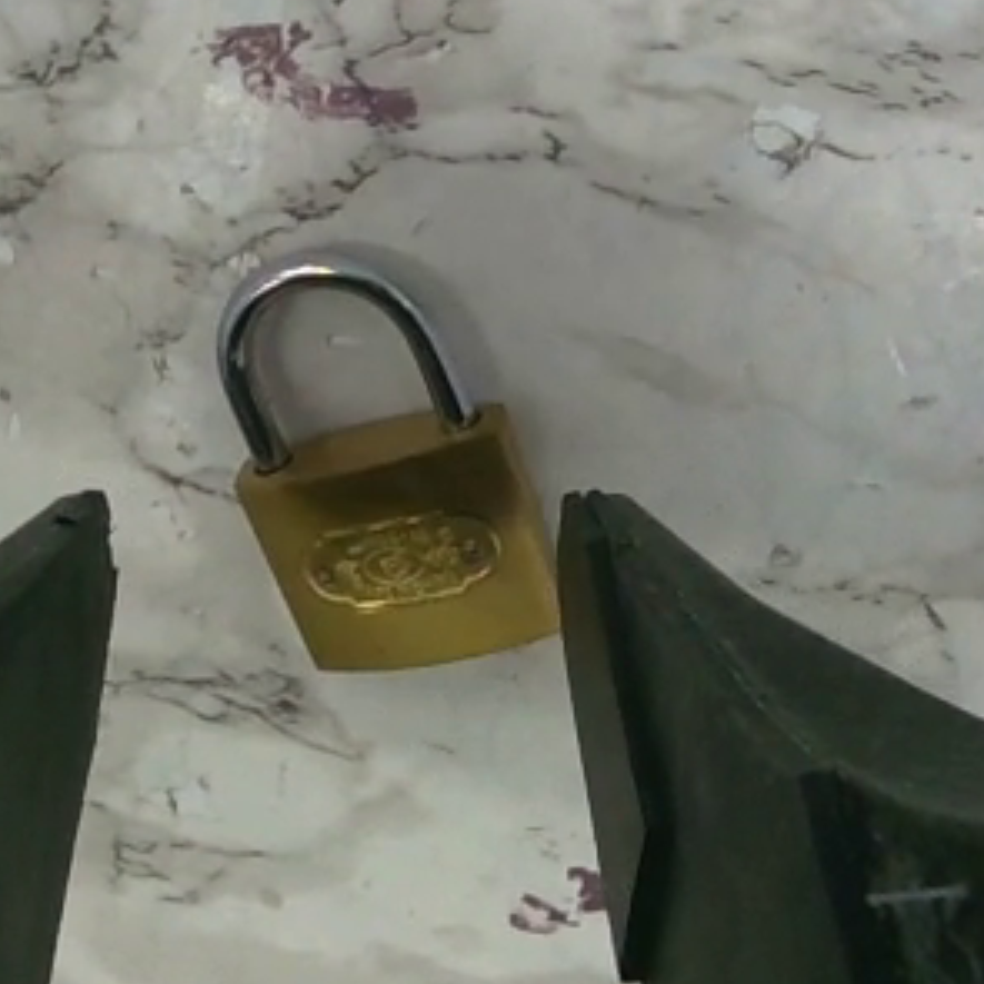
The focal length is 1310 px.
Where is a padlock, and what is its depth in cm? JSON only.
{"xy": [401, 528], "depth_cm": 16.8}
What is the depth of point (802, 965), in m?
0.07
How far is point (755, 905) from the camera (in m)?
0.08
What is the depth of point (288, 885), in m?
0.21
